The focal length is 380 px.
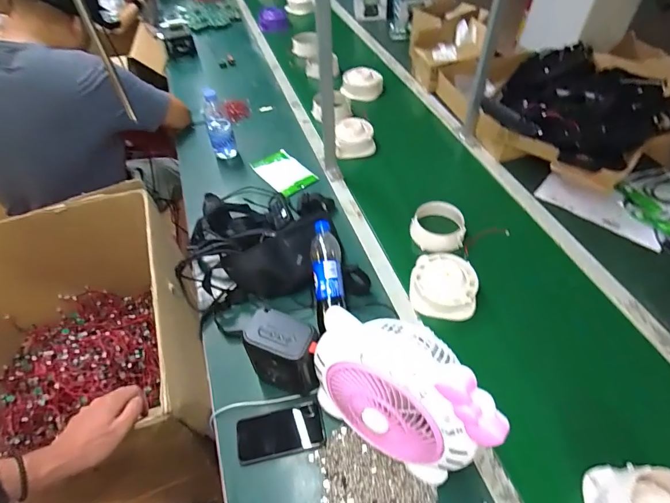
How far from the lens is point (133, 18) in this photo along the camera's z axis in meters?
1.609

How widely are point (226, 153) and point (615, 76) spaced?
112.4cm

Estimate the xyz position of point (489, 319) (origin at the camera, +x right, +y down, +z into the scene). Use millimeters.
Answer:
(454, 201, 1133)

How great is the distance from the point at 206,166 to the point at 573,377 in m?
1.199

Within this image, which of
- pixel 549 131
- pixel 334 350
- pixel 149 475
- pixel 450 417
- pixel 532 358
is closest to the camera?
pixel 450 417

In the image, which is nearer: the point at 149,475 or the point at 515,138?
the point at 149,475

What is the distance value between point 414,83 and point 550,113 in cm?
52.9

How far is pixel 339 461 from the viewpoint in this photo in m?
0.630

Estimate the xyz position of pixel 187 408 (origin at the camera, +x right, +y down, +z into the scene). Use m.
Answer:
(-0.237, 0.252, 0.618)

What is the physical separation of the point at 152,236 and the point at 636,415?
1176 millimetres

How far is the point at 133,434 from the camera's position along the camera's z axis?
21.78 inches

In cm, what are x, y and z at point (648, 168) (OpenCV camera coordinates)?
(82.6, -21.7, 101.2)

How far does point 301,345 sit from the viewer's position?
1.986ft

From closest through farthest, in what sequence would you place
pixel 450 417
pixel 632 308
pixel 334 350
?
1. pixel 450 417
2. pixel 334 350
3. pixel 632 308

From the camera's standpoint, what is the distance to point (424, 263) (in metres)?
0.837

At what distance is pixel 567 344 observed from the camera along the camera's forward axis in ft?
3.383

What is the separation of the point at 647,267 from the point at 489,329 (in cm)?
41.7

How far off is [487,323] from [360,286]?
1.658 feet

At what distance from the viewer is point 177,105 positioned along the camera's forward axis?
1.232 metres

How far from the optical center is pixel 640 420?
90.9 cm

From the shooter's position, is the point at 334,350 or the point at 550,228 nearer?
the point at 334,350

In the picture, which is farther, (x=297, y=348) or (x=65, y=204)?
(x=65, y=204)

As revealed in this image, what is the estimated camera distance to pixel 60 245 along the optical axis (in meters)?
0.879
